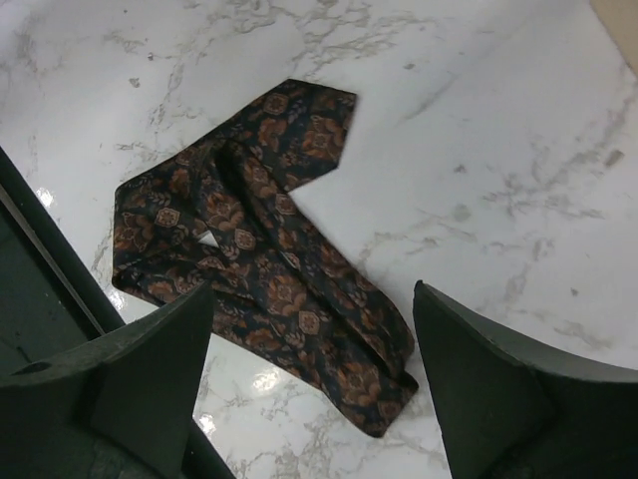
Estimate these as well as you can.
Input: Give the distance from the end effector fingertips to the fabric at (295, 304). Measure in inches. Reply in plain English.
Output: The distance separating the fabric from the fingertips is 6.0 inches.
